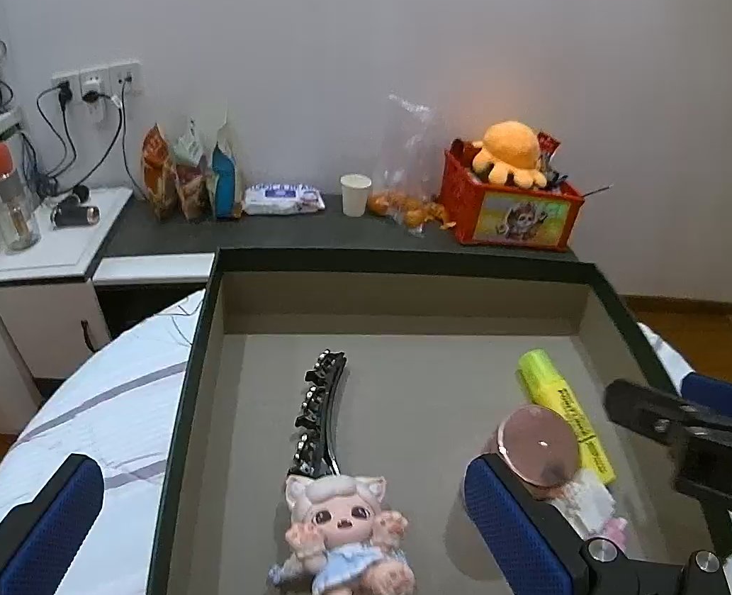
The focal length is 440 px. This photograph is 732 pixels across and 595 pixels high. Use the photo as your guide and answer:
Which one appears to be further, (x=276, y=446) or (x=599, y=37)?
(x=599, y=37)

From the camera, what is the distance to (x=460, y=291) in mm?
304

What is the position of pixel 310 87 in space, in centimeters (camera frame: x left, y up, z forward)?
(11.4, 51.1, 97.1)

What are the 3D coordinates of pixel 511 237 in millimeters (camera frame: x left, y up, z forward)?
(-368, 151, 1051)

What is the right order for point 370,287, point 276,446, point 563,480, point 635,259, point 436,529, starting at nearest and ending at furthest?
point 563,480 < point 436,529 < point 276,446 < point 370,287 < point 635,259

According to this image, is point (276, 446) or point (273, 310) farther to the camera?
point (273, 310)

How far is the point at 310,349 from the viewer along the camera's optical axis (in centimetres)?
28.2

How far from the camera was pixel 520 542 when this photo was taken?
7.9 cm

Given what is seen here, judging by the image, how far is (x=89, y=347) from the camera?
879 millimetres

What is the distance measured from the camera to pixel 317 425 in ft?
0.729

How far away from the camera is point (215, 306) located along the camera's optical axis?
0.808ft

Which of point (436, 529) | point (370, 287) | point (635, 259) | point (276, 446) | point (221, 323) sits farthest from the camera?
point (635, 259)

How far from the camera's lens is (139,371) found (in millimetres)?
247

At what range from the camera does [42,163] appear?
3.020 ft

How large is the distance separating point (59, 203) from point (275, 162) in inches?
22.17

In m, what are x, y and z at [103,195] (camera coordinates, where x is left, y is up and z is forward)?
(0.687, 0.290, 0.993)

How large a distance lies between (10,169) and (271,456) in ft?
3.011

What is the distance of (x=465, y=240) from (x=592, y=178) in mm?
572

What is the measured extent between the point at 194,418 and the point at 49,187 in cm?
114.7

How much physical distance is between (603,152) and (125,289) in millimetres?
1381

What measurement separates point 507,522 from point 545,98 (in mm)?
1235

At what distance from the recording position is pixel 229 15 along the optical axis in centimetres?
82.7

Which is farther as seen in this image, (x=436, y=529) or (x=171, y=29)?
(x=171, y=29)
